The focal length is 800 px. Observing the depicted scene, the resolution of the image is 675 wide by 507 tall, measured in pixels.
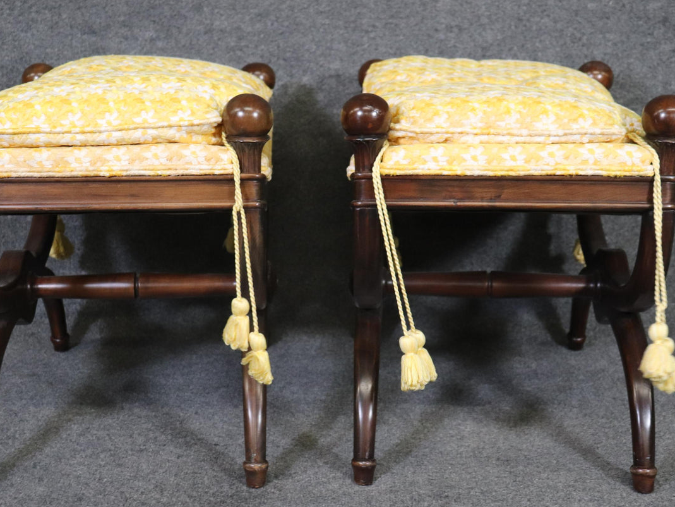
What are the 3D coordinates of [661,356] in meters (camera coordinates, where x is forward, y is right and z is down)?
(0.94, 0.37, 0.12)

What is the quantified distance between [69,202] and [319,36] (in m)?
0.82

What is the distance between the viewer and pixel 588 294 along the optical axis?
1.18 meters

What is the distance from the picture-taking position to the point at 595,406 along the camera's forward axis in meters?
1.30

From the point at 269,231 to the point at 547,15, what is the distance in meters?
0.72

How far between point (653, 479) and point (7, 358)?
115 cm

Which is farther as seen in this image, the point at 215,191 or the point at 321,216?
the point at 321,216

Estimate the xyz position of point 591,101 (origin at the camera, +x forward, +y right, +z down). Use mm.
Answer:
(1034, 325, -194)

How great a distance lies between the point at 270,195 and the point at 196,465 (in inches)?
28.6

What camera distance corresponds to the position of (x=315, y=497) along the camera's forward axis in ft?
3.34

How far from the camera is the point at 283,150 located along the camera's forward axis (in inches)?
66.1

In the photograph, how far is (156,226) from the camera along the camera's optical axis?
1695 mm

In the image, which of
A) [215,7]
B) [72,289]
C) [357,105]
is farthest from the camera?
[215,7]

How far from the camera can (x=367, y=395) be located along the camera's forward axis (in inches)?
42.7

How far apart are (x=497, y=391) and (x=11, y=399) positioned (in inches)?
32.0

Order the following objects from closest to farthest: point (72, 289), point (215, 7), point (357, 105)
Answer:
point (357, 105) < point (72, 289) < point (215, 7)

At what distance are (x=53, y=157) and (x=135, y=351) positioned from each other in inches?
26.6

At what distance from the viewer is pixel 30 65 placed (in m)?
1.57

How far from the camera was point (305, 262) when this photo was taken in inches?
67.5

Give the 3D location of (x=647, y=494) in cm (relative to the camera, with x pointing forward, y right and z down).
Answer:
(103, 40, 31)

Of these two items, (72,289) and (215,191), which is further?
(72,289)

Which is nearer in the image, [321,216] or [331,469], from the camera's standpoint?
[331,469]

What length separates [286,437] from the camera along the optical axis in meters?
1.18
